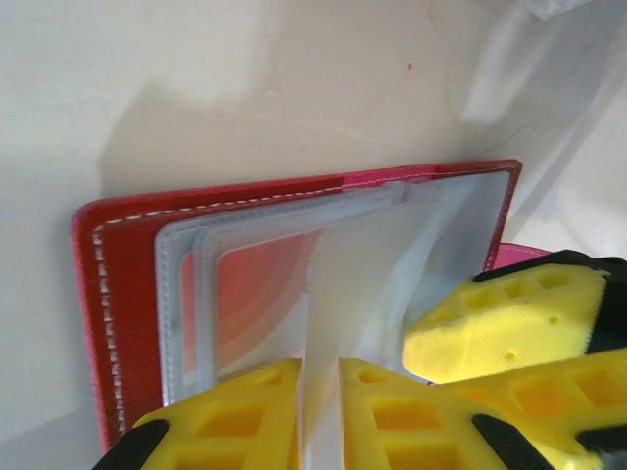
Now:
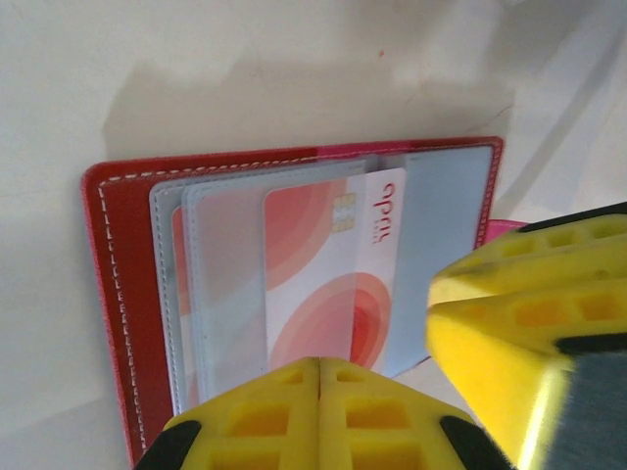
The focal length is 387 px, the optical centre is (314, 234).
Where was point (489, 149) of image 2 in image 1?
[507, 174]
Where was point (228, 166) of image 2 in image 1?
[247, 201]
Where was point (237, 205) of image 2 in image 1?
[254, 244]
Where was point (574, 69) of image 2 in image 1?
[588, 86]
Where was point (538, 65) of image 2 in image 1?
[557, 82]
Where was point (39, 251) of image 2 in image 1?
[15, 309]
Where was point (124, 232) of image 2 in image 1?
[123, 283]
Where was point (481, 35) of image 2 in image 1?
[509, 51]
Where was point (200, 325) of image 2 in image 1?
[207, 381]
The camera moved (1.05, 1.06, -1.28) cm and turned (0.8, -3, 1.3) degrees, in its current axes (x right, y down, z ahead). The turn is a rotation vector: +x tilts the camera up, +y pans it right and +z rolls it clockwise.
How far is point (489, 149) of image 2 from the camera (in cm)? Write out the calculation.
Match in image 1: (507, 174)
Lens distortion: small
Without the rotation = (507, 174) rotated by (-0.8, 3, -1.3) degrees = (531, 173)
Shift in x = 531 - 489 = 42 px
Pixels from centre = 531 - 314 = 217 px
Depth = (focal length * move right - pixels from centre * move ahead) / shift = (387 * 1.05 - 217 * (-1.28)) / 42 = (406.35 - (-277.76)) / 42 = 684.11 / 42 = 16.3 cm
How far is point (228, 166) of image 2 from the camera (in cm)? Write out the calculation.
Match in image 1: (247, 201)
Lens distortion: small
Without the rotation = (247, 201) rotated by (-0.8, 3, -1.3) degrees = (267, 208)
Shift in y = 208 - 166 = 42 px
Pixels from centre = 208 - 234 = -26 px
Depth = (focal length * move down - pixels from centre * move ahead) / shift = (387 * 1.06 - (-26) * (-1.28)) / 42 = (410.22 - 33.28) / 42 = 376.94 / 42 = 9.0 cm
